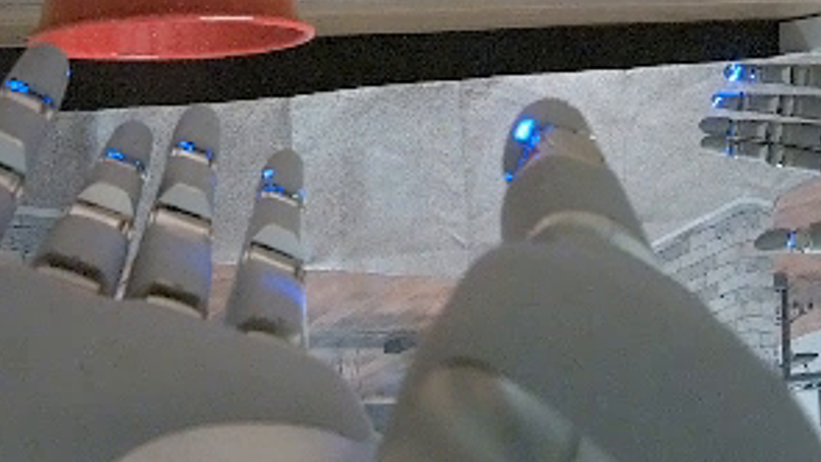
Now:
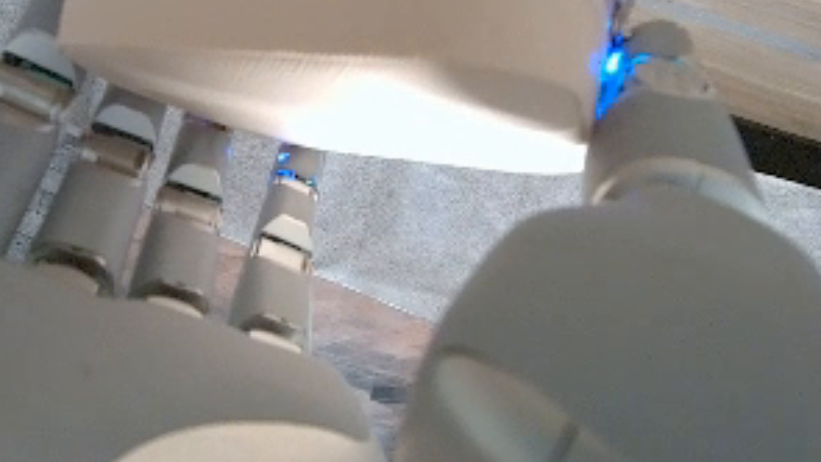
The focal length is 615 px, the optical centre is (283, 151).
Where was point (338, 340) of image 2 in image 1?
[344, 315]
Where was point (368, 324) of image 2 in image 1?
[366, 293]
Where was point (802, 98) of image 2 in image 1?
[662, 5]
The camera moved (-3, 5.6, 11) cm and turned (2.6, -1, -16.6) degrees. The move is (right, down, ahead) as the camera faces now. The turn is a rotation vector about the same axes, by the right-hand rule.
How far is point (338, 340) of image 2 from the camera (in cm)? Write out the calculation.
Same point in image 1: (344, 315)
Lens distortion: small, but non-square pixels can throw off triangulation
Depth ≈ 64.8 cm
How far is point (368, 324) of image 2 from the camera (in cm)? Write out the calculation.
Same point in image 1: (366, 293)
Lens distortion: small, but non-square pixels can throw off triangulation
Depth ≈ 65.1 cm
